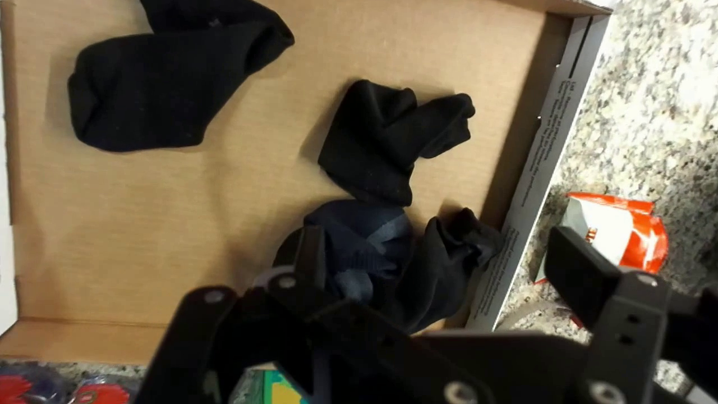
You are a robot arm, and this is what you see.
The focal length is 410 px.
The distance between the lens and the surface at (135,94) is 11 inches.
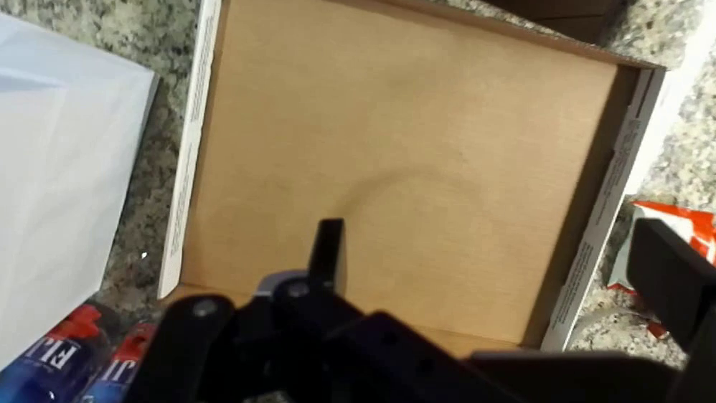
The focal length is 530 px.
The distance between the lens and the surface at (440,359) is 3 inches.
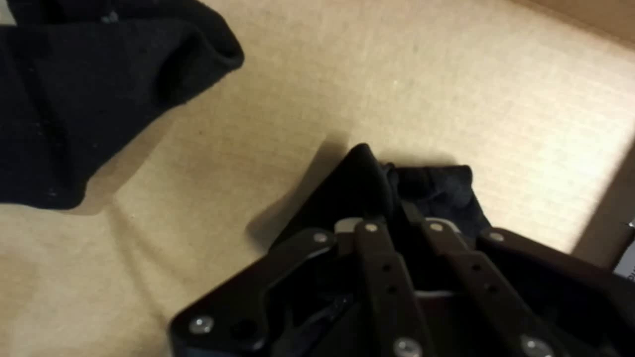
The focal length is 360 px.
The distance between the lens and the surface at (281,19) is 6 inches.
